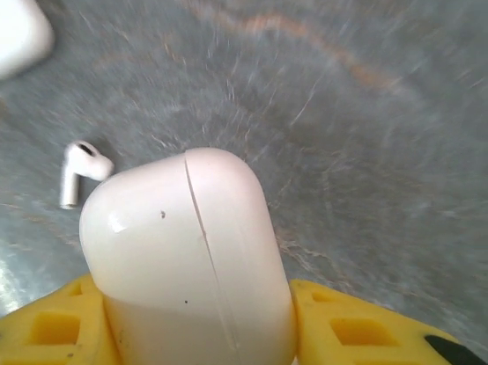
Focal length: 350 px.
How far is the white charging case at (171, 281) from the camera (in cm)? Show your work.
Actual size ≈ 3.9 cm
Edge pixels: (107, 299), (278, 252)
Size in the image = √((278 - 107)² + (299 - 252)²) = 177 px
Depth = focal length × actual size / size in the image = 350 × 3.9 / 177 = 7.7 cm
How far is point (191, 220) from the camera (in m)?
0.071
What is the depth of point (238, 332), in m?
0.072
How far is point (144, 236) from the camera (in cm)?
7.1
